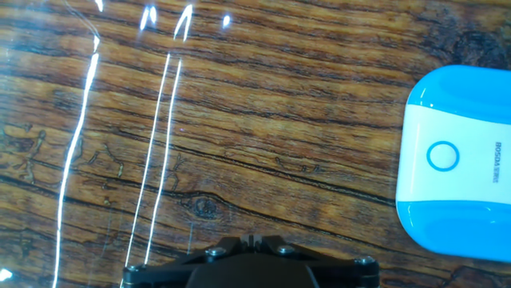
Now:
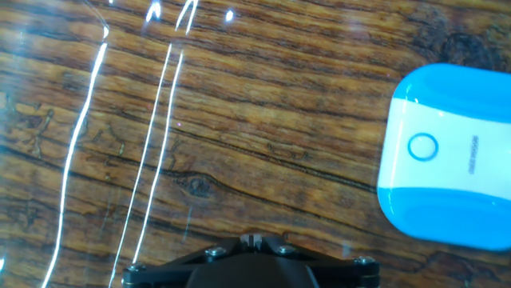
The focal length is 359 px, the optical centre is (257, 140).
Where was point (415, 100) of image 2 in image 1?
[431, 105]
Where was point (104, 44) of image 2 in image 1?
[96, 58]
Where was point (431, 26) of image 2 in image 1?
[442, 25]
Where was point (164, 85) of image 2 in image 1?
[162, 99]
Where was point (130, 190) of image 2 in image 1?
[131, 214]
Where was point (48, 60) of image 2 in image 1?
[37, 77]
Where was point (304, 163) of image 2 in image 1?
[316, 177]
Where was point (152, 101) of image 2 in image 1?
[150, 117]
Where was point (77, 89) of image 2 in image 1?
[69, 107]
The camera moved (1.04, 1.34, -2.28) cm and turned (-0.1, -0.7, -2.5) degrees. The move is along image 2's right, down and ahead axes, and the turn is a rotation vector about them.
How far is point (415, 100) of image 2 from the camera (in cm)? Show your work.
Match in image 1: (431, 105)
Lens distortion: small
Corrected for the turn = (431, 105) rotated by (0.1, 0.7, 2.5) degrees = (438, 112)
Shift in x = 438 - 415 = 23 px
Pixels from centre = 438 - 257 = 181 px
Depth = (focal length * move right - pixels from centre * move ahead) / shift = (359 * 1.04 - 181 * (-2.28)) / 23 = (373.36 - (-412.68)) / 23 = 786.04 / 23 = 34.2 cm
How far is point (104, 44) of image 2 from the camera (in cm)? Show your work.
Match in image 1: (96, 58)
Lens distortion: small
Corrected for the turn = (96, 58) rotated by (0.1, 0.7, 2.5) degrees = (105, 51)
Shift in y = 51 - 44 = 7 px, too small to triangulate
Depth: about 37.0 cm
